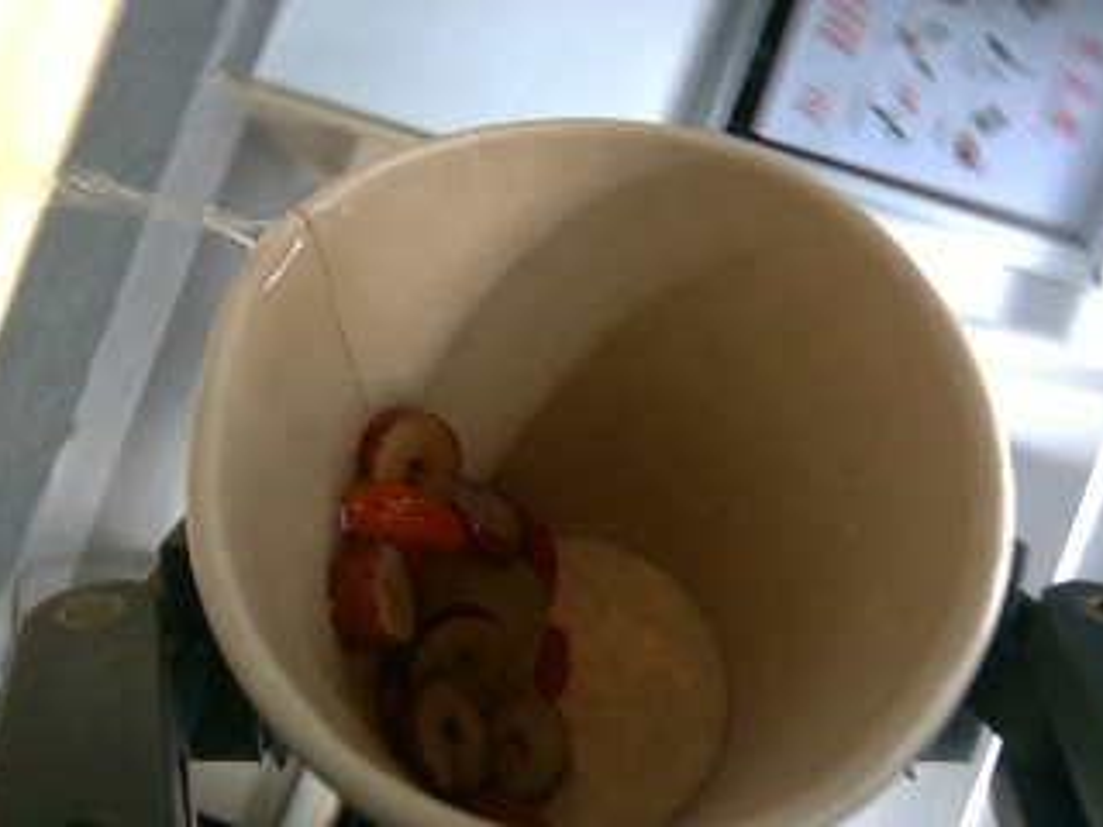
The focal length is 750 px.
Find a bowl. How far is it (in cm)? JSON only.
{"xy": [598, 284], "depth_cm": 12.0}
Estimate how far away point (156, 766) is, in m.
0.052
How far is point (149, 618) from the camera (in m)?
0.068
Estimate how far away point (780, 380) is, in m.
0.105
